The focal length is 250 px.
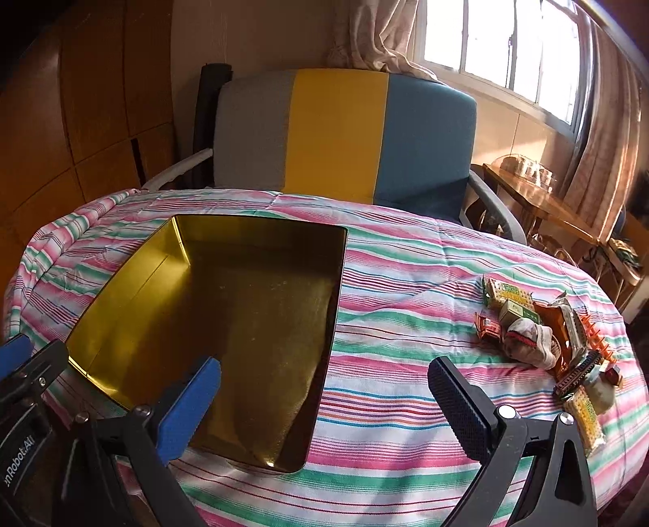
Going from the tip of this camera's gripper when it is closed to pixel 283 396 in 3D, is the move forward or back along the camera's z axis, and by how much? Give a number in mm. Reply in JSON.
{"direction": "forward", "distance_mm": 74}

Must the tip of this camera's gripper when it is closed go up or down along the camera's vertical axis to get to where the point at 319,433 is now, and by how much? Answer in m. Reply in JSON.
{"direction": "down", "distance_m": 0.086}

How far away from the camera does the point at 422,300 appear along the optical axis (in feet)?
0.96

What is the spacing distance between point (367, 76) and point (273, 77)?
0.39 metres

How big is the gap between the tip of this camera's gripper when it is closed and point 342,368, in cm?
10.9

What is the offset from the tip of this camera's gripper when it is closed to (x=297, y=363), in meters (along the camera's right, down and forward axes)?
(-0.026, 0.038, 0.099)

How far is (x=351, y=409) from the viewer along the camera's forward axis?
0.20 meters

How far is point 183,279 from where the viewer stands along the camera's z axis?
301mm

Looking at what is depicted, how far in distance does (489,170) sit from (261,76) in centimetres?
112.3

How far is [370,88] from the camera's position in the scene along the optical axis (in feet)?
2.37

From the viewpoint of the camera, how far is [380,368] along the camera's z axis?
23.0cm

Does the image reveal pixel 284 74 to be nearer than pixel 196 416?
No

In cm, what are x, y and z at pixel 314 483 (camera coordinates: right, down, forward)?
(-0.7, 15.2, 14.7)

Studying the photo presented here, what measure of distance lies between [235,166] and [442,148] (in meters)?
0.88

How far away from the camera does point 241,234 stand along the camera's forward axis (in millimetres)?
337

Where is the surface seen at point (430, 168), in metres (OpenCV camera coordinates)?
(0.413, -0.452, 0.829)

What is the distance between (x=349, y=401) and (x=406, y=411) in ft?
0.17

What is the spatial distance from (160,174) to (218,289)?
2.591 feet

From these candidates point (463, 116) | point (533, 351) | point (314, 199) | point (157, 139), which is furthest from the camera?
point (157, 139)

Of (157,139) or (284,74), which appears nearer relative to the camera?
(284,74)

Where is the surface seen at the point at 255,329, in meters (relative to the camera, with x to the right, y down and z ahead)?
(-0.072, 0.047, 0.253)

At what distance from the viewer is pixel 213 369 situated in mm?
102

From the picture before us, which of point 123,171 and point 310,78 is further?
point 123,171

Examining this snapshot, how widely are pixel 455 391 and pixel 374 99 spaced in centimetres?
100.5

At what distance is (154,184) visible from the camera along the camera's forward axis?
2.252 ft

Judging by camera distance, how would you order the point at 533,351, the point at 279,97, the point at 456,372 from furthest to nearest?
the point at 279,97
the point at 533,351
the point at 456,372

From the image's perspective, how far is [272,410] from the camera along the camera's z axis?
19.3 cm
